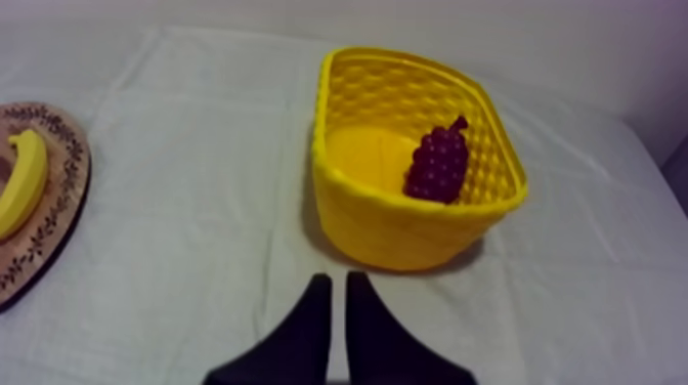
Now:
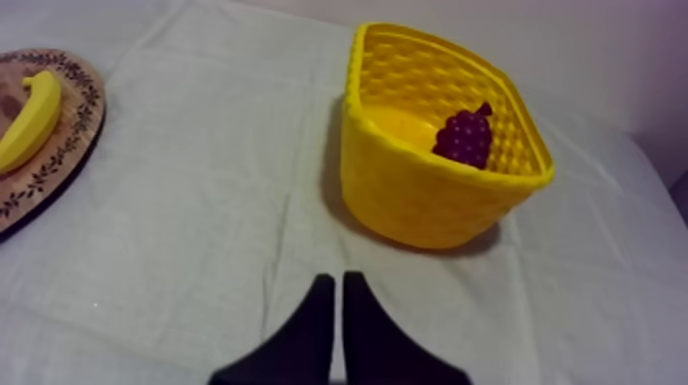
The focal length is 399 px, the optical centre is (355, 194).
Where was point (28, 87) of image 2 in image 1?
[14, 146]
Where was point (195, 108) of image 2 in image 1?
[175, 150]
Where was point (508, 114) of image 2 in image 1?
[483, 126]
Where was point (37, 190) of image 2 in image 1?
[37, 254]
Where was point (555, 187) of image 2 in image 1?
[540, 188]
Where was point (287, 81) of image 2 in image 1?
[263, 110]
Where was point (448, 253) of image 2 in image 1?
[430, 272]
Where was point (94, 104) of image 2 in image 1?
[79, 159]
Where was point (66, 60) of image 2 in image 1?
[47, 113]
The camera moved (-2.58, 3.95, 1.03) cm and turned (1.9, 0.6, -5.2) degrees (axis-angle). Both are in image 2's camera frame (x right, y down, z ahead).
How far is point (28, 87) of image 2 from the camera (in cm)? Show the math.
Same point in image 1: (14, 146)
Lens distortion: too large to triangulate
Depth by eye ~ 32.6 cm
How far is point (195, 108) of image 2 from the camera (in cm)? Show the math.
Same point in image 1: (175, 150)
Lens distortion: too large to triangulate
Depth by eye ~ 39.2 cm
